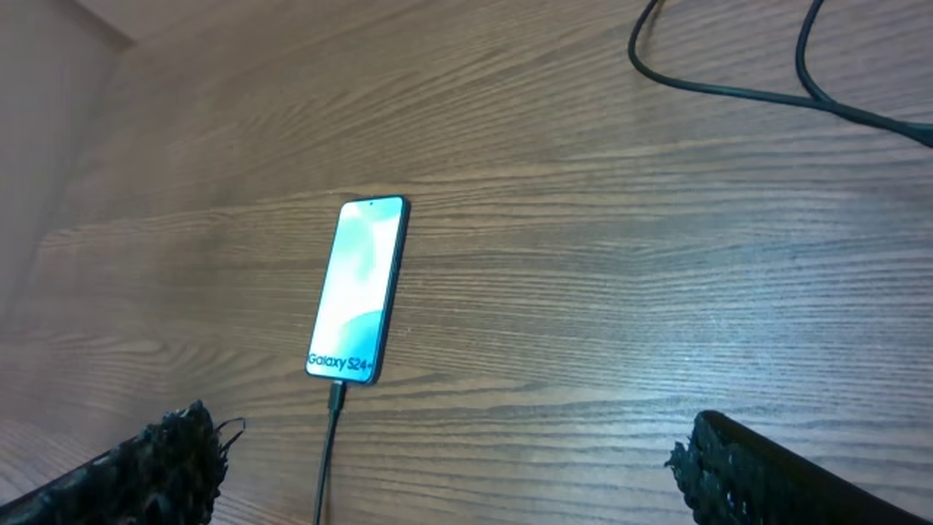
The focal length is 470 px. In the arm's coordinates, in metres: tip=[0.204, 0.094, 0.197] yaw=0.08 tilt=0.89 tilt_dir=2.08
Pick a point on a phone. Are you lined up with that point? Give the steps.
Phone: pixel (357, 293)
Going straight down, the gripper lands at: (631, 437)
Offset right in the image ≈ -0.207 m
Offset up in the image ≈ 0.112 m
Image right, in the arm's axes = (cos(yaw), sin(yaw)) = (cos(0.08), sin(0.08)) = (0.997, 0.080)
Image up, in the arm's axes = (-sin(yaw), cos(yaw)) = (-0.080, 0.997)
Move = offset right × image right + offset up × image up = -0.207 × (0.997, 0.080) + 0.112 × (-0.080, 0.997) = (-0.215, 0.095) m
Target = tip + move = (0.204, 0.094) + (-0.215, 0.095) = (-0.011, 0.189) m
Distance to move = √((-0.215)² + 0.095²) = 0.235 m
Lined up (within 0.02 m)? 0.235 ≥ 0.02, so no
